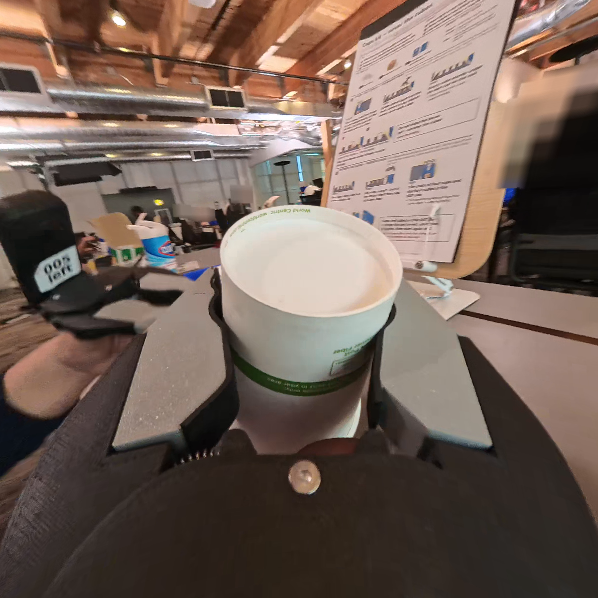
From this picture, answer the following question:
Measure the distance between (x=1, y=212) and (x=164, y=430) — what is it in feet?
0.774

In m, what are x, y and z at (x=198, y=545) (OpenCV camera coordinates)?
(-0.016, 0.038, 0.043)

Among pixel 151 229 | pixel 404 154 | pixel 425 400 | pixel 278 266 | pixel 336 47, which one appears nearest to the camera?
pixel 425 400

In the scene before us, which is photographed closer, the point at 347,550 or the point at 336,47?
the point at 347,550

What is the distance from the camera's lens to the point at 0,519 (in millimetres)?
1101

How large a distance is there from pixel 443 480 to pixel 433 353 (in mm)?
38

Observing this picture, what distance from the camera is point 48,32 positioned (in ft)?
9.313

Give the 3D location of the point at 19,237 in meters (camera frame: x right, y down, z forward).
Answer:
(-0.206, -0.046, 0.200)

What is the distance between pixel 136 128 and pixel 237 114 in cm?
198.7

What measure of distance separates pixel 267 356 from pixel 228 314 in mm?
20

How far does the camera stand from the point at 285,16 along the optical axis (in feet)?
10.923

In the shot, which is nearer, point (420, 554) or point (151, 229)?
point (420, 554)

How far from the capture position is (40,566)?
44mm

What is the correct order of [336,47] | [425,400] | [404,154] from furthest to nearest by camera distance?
[336,47]
[404,154]
[425,400]

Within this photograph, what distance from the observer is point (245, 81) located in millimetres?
4702

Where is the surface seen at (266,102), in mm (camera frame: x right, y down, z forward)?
(-598, -3656, 4896)

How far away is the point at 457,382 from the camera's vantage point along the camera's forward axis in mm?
72

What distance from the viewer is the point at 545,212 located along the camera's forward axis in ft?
4.439

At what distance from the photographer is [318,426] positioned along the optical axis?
107mm

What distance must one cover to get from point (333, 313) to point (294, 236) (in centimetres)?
3.9

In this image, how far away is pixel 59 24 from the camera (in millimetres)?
2752

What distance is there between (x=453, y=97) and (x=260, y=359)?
0.484 m

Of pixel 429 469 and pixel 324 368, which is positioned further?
pixel 324 368
